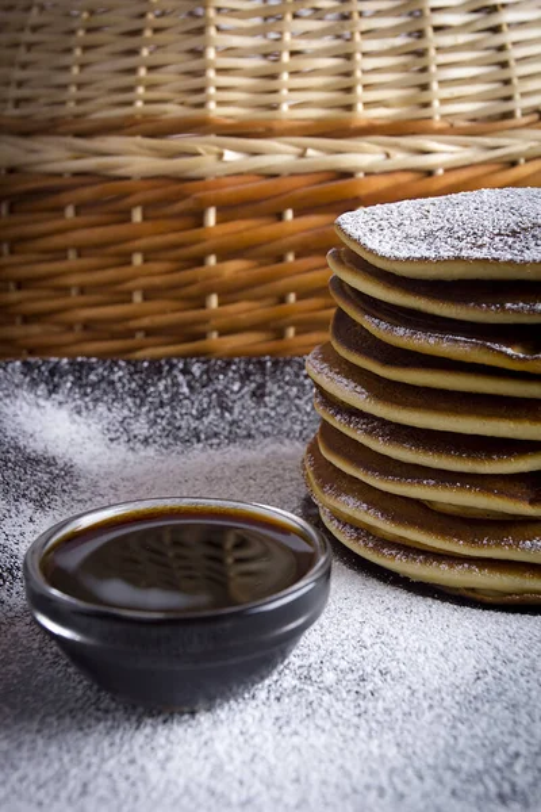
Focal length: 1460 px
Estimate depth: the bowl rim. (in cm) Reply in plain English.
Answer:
Maybe 38.5 cm.
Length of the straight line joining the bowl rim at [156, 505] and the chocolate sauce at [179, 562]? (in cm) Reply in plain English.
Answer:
About 3.2 cm.
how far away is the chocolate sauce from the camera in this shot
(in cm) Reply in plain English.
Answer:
The depth is 35.6 cm.
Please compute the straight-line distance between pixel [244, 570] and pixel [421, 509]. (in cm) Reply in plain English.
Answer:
Somewhere around 6.7 cm.
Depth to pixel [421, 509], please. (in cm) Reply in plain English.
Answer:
Roughly 39.8 cm.
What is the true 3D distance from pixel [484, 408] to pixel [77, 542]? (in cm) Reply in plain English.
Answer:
Somewhere around 11.0 cm.
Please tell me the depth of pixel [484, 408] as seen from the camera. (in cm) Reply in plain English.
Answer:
Somewhere near 38.2 cm.
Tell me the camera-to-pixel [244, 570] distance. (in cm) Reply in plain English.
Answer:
Maybe 35.2 cm.
